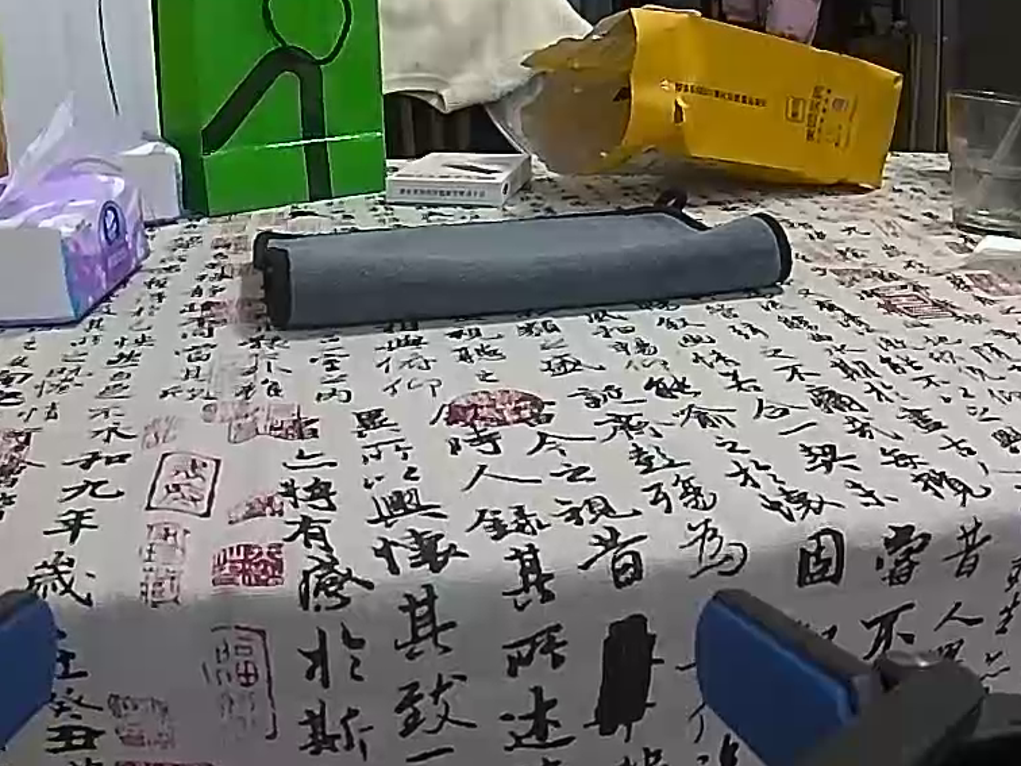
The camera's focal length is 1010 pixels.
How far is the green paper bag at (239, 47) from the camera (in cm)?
85.9
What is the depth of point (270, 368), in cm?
45.9
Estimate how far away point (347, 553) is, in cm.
30.7
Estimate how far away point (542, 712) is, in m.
0.300
